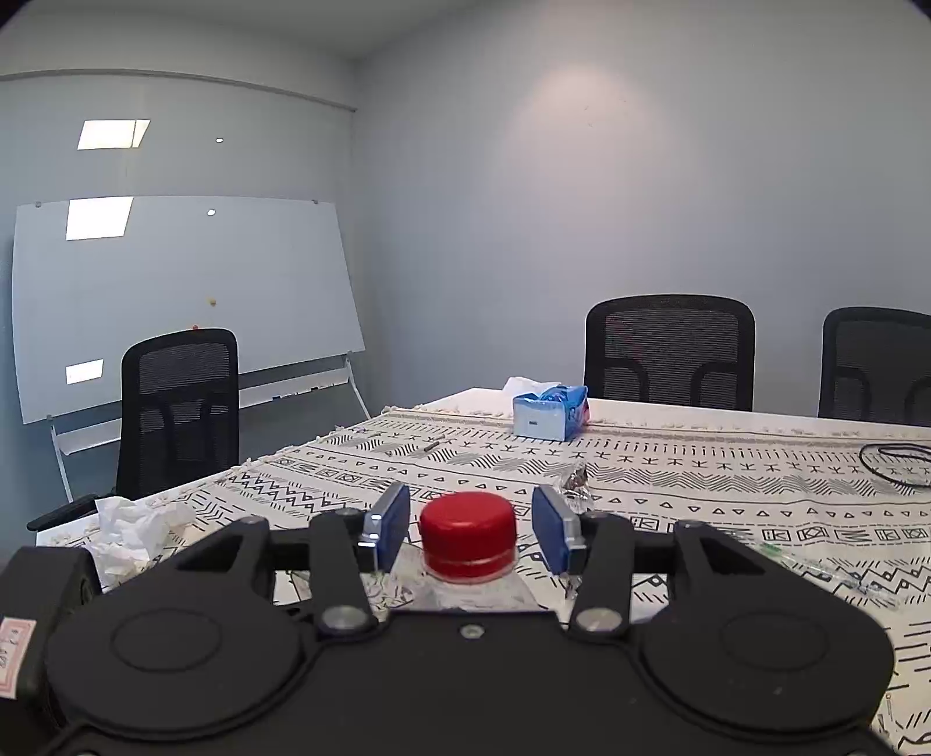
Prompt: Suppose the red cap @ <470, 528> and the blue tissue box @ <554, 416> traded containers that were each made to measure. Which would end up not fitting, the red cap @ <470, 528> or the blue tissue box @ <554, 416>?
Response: the blue tissue box

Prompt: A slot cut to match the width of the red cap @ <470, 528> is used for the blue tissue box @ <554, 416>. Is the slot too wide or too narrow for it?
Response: too narrow

